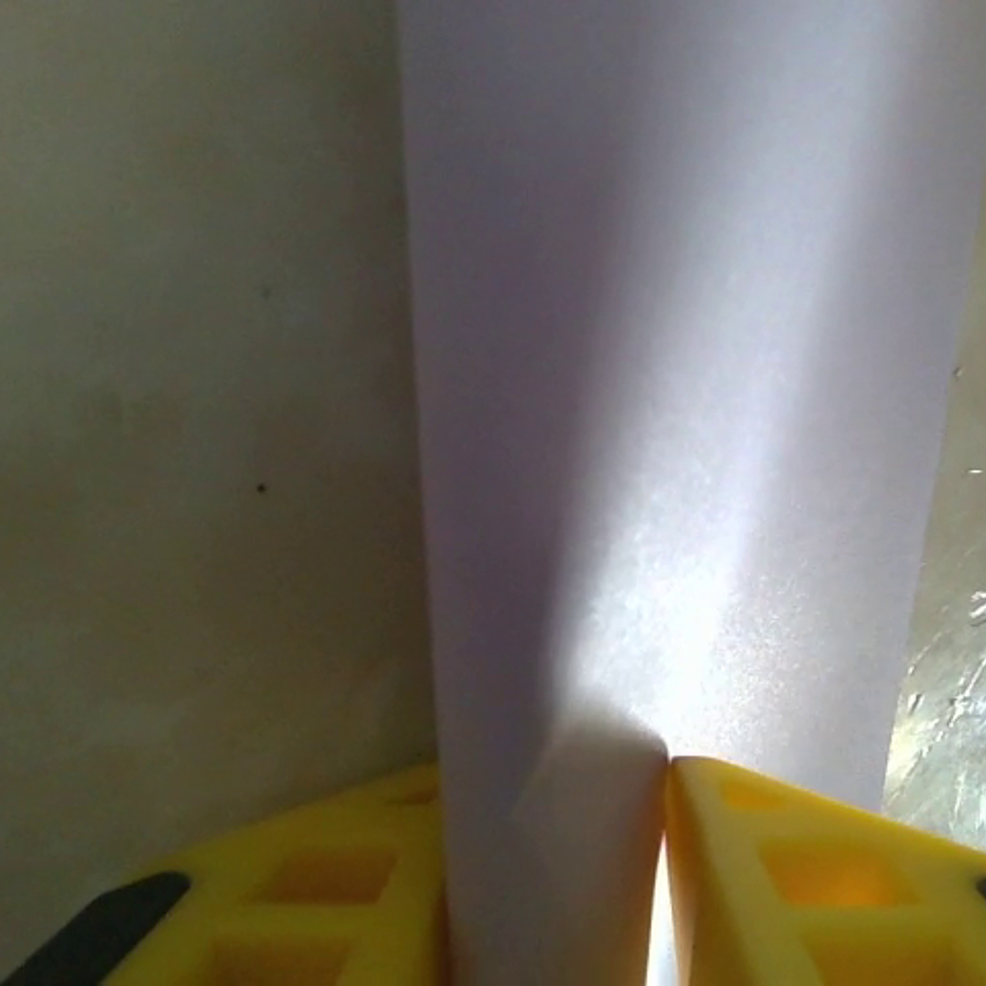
Prompt: Is the gripper to the left of the sheet at x=691, y=370 in the image?
Response: yes

Prompt: In gripper-forward terms, how far away is the sheet at x=691, y=370 from the tips?
Response: ~1.2 cm

Prompt: Gripper vs the sheet at x=691, y=370 in the camera picture: move up or move down to point straight at it?
Response: up

